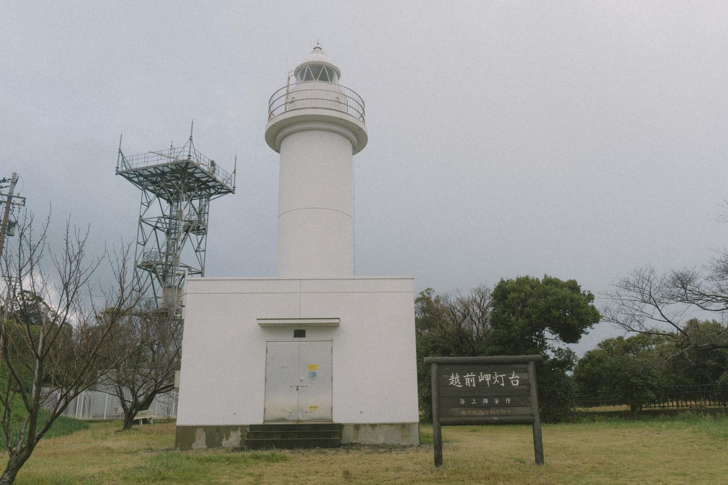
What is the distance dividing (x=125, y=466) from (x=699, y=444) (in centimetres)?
1025

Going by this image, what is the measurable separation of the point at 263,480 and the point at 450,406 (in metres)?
3.05

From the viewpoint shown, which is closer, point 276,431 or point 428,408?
point 276,431

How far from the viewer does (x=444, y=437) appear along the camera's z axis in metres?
12.3

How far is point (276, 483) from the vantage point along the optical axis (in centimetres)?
682

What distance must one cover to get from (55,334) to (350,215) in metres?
8.15

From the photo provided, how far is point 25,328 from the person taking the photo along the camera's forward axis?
593 centimetres

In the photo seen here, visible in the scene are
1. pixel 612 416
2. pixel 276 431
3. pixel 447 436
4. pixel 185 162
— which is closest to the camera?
pixel 276 431

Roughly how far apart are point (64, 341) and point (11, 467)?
4885mm

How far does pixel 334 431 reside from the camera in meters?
10.0

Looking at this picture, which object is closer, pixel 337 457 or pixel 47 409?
pixel 337 457

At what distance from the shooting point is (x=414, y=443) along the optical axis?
405 inches

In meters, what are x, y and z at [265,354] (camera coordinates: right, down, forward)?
(-2.10, 2.39, 10.73)

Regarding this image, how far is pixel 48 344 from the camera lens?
6.64 meters

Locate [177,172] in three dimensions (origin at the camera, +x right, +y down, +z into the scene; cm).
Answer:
(-1174, -443, 3156)

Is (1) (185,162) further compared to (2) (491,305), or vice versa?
(1) (185,162)

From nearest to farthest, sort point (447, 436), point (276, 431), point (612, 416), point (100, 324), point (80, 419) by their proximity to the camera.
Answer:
point (100, 324) < point (276, 431) < point (447, 436) < point (612, 416) < point (80, 419)

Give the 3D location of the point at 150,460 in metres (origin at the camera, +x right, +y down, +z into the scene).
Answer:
(-3.63, 3.71, 8.54)

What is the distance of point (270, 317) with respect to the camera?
10.9 metres

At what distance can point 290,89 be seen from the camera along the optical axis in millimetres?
13812

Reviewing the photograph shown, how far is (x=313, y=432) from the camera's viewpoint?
10.1 m

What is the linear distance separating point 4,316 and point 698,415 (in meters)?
17.1

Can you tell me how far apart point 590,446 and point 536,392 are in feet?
11.1
